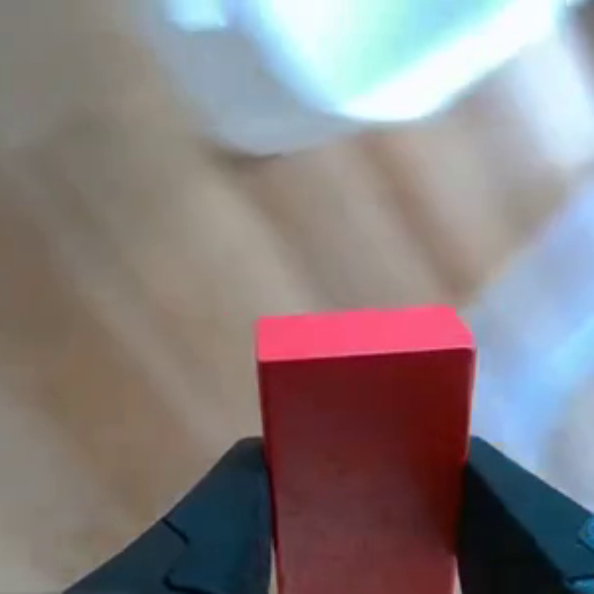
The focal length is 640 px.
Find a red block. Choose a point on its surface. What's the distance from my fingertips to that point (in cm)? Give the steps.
Where the fingertips would meet: at (357, 467), depth ≈ 10.9 cm
Red block: at (368, 371), depth ≈ 8.5 cm
Forward = object depth − fingertip depth = 8.5 − 10.9 = -2.4 cm
Right of the fingertips ≈ -0.1 cm
Down from the fingertips ≈ -1.7 cm
Distance = √(forward² + right² + down²) = √((-2.4)² + (-0.1)² + (-1.7)²) = 2.9 cm
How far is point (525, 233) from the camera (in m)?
0.27
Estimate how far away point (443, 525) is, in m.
0.10
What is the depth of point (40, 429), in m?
0.19
